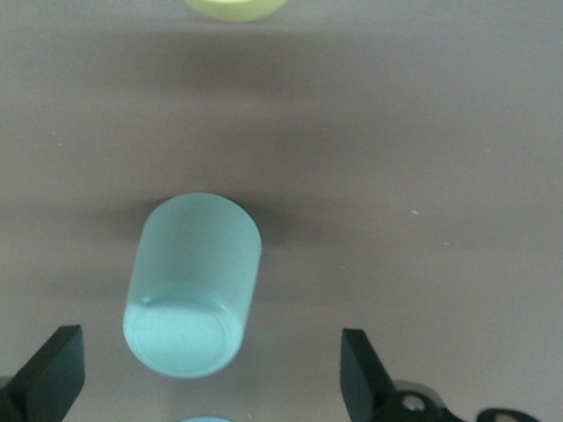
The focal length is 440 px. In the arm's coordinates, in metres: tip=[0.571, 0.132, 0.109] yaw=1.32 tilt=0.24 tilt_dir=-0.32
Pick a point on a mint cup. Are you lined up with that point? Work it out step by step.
Mint cup: pixel (199, 248)
Where the gripper would land: (223, 273)
Offset right in the picture: about -0.013 m
Offset up in the picture: about 0.006 m
Picture right, in the arm's axes = (cos(yaw), sin(yaw)) = (cos(1.32), sin(1.32)) = (0.248, 0.969)
Picture up, in the arm's axes = (-sin(yaw), cos(yaw)) = (-0.969, 0.248)
Move = offset right * picture right + offset up * picture up = -0.013 * (0.248, 0.969) + 0.006 * (-0.969, 0.248) = (-0.009, -0.011) m
Target = tip + move = (0.571, 0.132) + (-0.009, -0.011) = (0.562, 0.121) m
Distance to move = sqrt((-0.009)^2 + (-0.011)^2) = 0.014 m
Lined up (within 0.02 m)? 0.014 < 0.02, so yes
